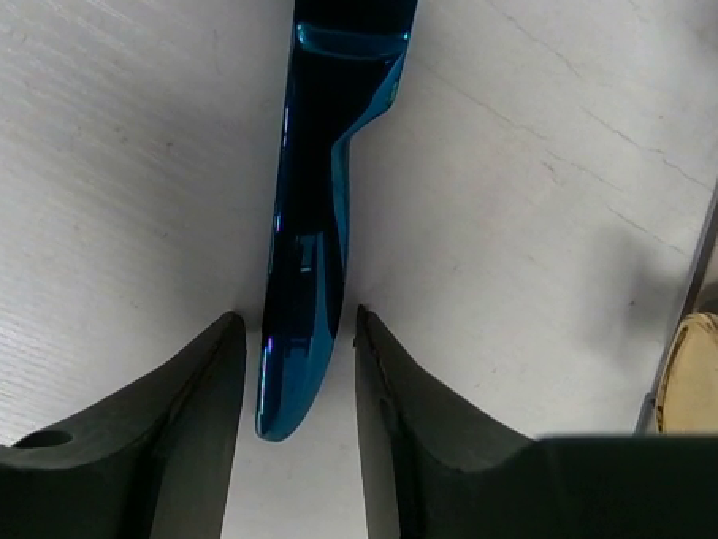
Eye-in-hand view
- Find the distance between point [271, 528] and the camera. Measure in centimeters.
= 21.6
- Give me the range from the camera to point [363, 102]. Measure in centimeters.
= 10.7
- I'd like to know how much farther point [539, 290] is than point [30, 30] from where the camera is. Measure in centimeters.
= 4.5
- Straight-line distance, point [363, 102] to point [64, 368] in centimeters?
= 10.6
- Say the depth of point [64, 368]. Measure in centimeters.
= 15.6
